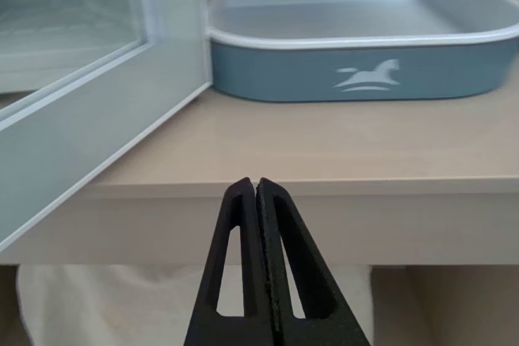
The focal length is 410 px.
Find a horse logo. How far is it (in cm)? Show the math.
Location: (366, 74)
Opposite edges: (336, 85), (390, 74)
Size in pixels = √((390 - 336)² + (85 - 74)²) = 55 px
Real size ≈ 4.9 cm
Depth = focal length × real size / size in pixels = 410 × 4.9 / 55 = 36.5 cm
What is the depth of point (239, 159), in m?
0.33
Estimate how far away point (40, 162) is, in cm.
23.3
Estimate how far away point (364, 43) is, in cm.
36.0
